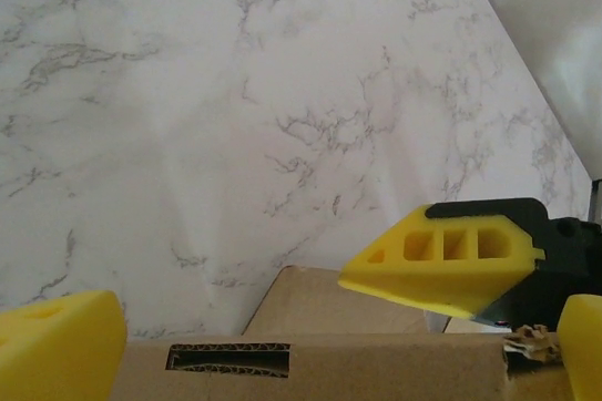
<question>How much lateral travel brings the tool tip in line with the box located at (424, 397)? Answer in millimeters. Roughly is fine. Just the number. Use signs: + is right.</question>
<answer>+19</answer>
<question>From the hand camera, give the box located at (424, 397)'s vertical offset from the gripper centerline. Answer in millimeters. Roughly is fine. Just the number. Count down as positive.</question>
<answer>+18</answer>
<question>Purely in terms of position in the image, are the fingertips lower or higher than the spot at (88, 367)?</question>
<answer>higher</answer>
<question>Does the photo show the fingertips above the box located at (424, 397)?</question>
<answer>yes</answer>
